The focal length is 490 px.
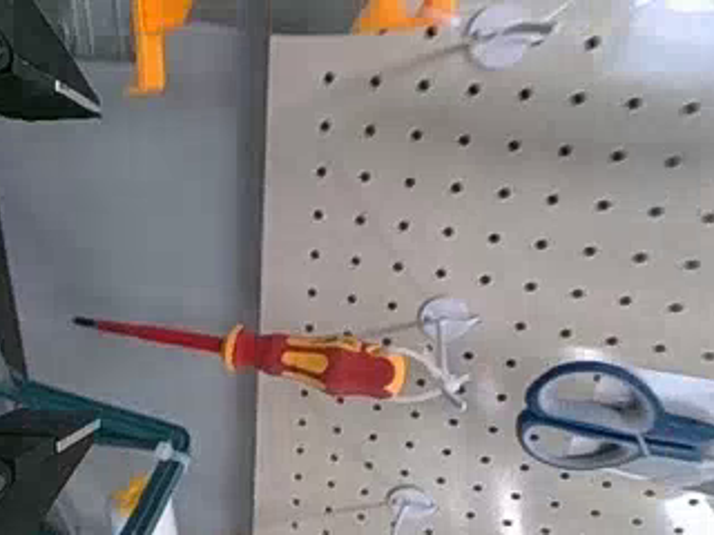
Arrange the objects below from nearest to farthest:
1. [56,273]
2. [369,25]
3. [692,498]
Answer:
[369,25] → [692,498] → [56,273]

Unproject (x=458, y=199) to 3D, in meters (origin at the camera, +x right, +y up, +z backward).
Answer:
(0.063, 0.043, -0.314)

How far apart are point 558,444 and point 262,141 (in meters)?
0.27

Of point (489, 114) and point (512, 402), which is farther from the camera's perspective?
point (512, 402)

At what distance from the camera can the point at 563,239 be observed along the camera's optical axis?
31.3cm

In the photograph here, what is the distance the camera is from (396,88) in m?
0.30

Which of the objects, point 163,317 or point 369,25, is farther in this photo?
point 163,317

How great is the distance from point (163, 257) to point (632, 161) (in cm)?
33.8

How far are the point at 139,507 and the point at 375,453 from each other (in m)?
0.20

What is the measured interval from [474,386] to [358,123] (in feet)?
0.66

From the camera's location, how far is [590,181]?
11.79 inches

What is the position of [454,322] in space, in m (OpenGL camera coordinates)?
(0.066, -0.038, -0.338)

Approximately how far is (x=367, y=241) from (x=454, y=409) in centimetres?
14.3

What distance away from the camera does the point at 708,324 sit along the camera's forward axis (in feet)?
1.04

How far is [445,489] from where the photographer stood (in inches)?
15.40

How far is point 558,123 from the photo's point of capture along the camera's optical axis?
0.956 ft

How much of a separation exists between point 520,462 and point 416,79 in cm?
28.6

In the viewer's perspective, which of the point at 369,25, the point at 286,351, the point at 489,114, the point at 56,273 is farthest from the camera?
the point at 56,273

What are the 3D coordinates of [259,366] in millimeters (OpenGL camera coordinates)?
(-54, -55, -265)

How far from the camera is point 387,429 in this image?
1.245 feet

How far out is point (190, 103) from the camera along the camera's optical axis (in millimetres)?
342

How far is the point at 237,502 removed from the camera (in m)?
0.48

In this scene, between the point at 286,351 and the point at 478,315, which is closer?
the point at 286,351
